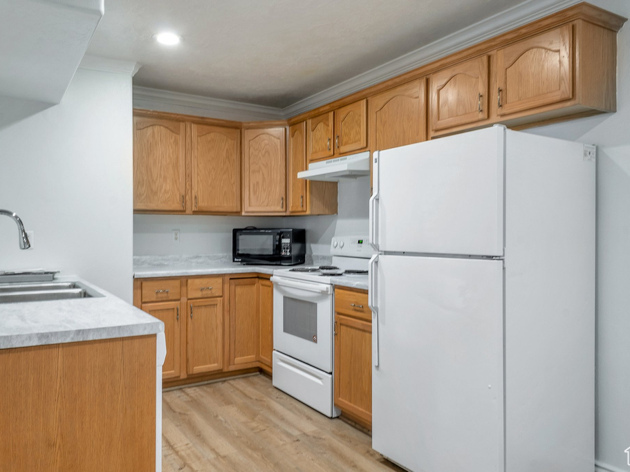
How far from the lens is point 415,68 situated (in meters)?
2.98

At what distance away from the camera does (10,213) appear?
1.91m

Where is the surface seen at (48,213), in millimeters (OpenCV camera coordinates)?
(-1721, -143, 3004)

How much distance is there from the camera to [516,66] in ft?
7.49

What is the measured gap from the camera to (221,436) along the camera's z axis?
2.73 meters

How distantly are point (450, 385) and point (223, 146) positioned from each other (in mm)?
2739

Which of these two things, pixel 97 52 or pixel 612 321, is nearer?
pixel 612 321

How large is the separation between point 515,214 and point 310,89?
2.50m

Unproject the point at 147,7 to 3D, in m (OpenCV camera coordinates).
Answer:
(-0.88, -1.20, 2.46)

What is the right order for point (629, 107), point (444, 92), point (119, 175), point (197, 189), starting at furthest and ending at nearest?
point (197, 189), point (119, 175), point (444, 92), point (629, 107)

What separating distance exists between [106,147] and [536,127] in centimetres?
267

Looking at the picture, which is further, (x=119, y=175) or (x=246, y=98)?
(x=246, y=98)

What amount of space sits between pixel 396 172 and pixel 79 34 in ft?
4.89

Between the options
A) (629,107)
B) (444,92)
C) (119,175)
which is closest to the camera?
(629,107)

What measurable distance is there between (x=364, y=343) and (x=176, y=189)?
77.9 inches

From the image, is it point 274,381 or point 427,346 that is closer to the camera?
point 427,346

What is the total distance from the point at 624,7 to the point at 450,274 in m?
1.46

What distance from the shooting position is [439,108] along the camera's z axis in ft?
8.74

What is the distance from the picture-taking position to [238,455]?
2.51m

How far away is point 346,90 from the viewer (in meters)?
3.80

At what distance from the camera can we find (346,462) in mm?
2446

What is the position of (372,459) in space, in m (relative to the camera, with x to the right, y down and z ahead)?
(0.30, 1.17, 2.48)

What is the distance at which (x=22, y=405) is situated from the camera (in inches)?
48.5
